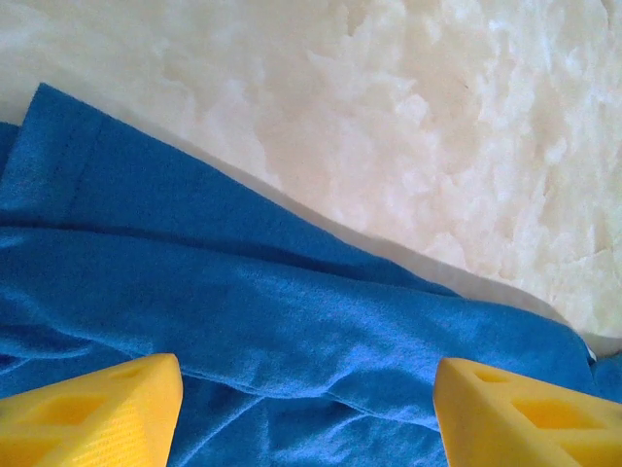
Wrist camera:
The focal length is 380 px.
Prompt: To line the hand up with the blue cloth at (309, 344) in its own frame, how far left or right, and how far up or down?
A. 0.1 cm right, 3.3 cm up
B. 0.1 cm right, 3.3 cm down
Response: B.

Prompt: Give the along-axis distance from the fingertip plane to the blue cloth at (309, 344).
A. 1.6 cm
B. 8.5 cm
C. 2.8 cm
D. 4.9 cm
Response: D.

